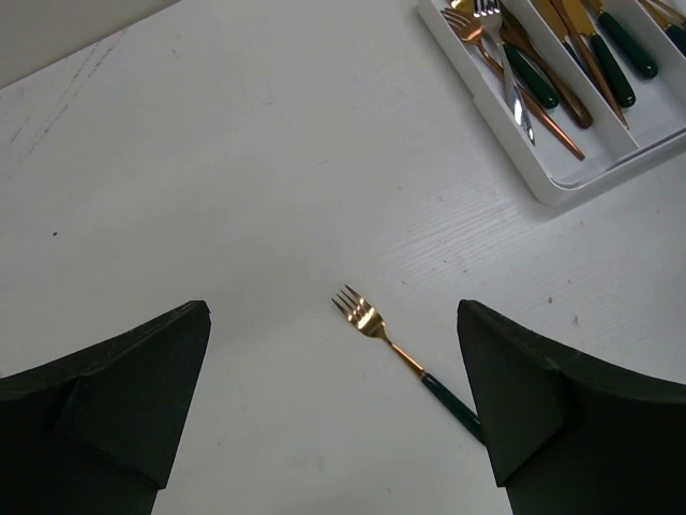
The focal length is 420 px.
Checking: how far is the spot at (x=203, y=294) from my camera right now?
Estimated at 41.8 cm.
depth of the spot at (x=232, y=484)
Its depth is about 37.8 cm.
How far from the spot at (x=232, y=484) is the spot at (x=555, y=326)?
I'd say 32.3 cm.
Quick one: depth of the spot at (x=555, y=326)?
36.8 cm.
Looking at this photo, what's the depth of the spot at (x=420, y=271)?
Roughly 39.4 cm.
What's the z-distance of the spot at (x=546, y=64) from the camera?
That's 40.3 cm.
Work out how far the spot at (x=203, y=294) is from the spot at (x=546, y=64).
I'd say 40.5 cm.
